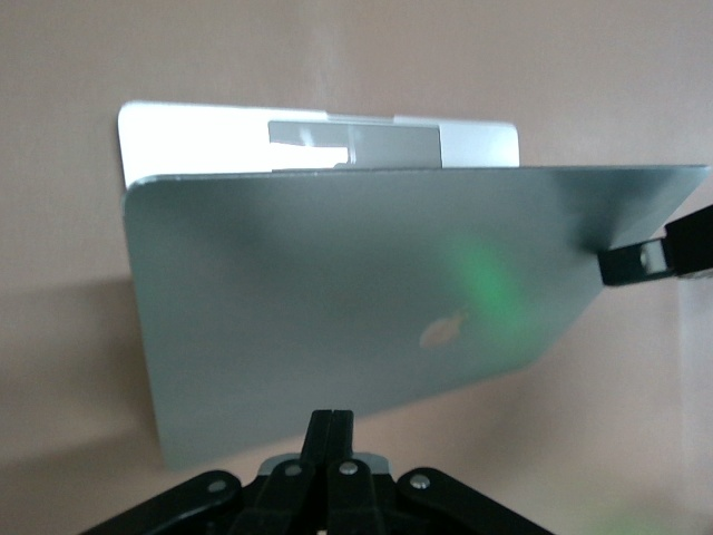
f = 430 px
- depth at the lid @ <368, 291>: 7.9 inches
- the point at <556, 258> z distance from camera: 10.5 inches
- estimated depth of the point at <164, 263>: 5.4 inches
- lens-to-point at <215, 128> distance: 10.3 inches
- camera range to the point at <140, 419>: 9.9 inches
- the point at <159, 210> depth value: 4.7 inches
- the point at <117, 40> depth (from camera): 9.4 inches
